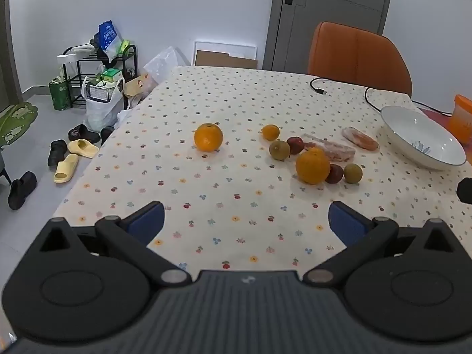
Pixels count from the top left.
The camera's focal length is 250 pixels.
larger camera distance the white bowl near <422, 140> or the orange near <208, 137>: white bowl
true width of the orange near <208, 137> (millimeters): 39
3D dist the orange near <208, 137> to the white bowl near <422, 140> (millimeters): 438
